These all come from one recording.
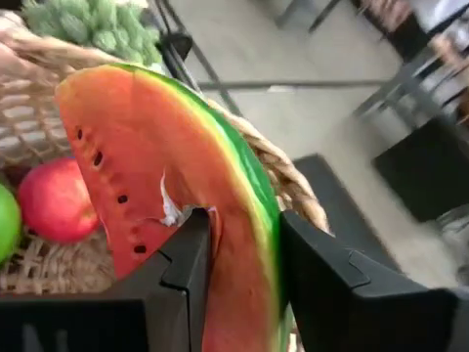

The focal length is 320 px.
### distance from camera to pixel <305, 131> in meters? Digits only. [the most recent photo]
2.48

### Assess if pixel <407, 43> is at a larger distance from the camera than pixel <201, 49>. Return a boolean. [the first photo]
true

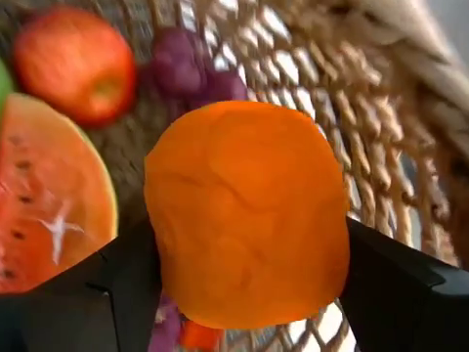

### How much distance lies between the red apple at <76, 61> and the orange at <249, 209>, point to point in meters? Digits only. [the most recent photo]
0.16

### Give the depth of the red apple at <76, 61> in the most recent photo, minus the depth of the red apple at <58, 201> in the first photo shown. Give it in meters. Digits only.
-0.07

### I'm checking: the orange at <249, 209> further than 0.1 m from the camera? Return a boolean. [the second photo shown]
false

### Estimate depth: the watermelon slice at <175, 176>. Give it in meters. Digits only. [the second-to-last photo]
0.10

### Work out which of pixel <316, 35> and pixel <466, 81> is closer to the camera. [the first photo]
pixel <466, 81>

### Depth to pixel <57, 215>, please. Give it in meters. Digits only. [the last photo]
0.16

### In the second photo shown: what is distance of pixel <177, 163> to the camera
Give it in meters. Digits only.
0.09

